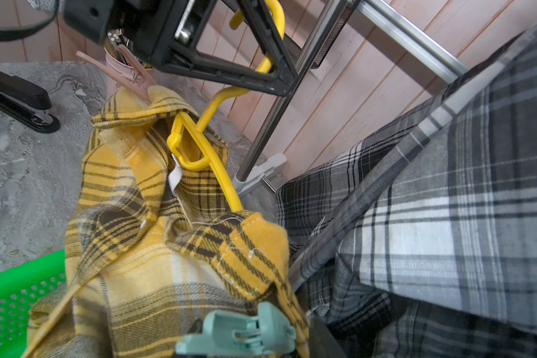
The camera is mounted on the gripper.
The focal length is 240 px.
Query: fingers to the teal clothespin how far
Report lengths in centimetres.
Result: around 0.7 cm
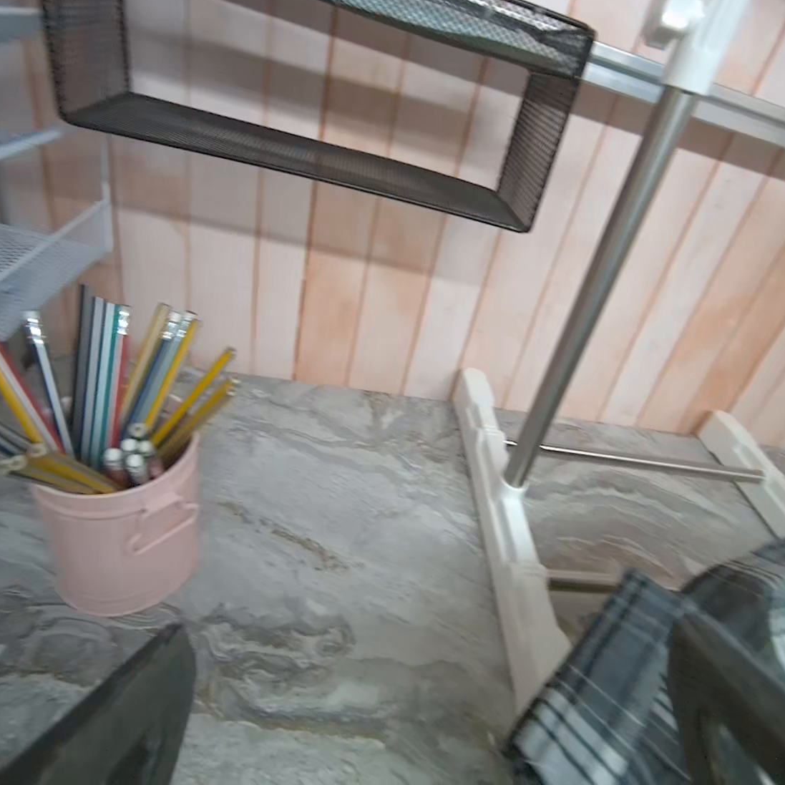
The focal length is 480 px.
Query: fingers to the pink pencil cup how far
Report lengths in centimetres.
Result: around 27.2 cm
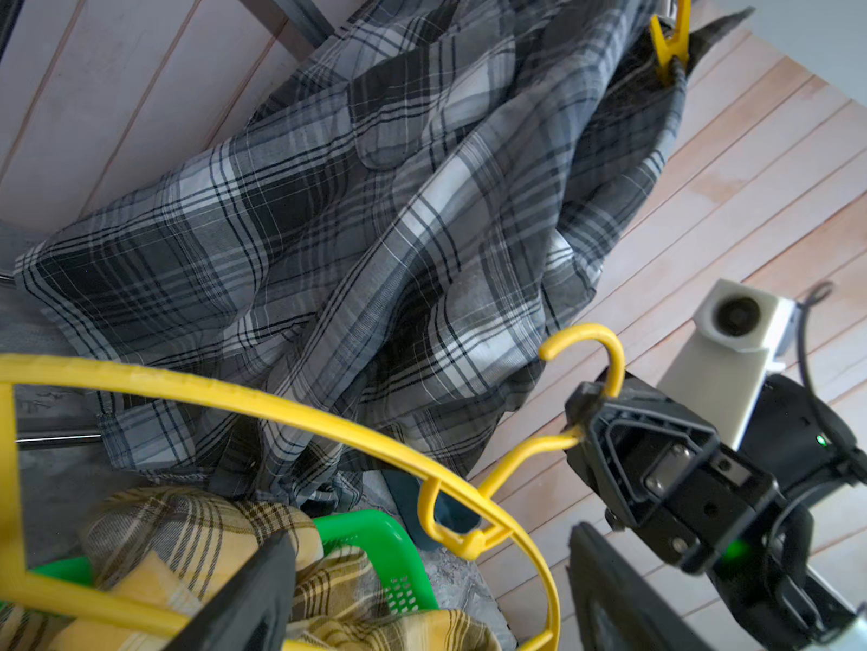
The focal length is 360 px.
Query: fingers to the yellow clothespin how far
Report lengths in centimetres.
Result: around 32.4 cm
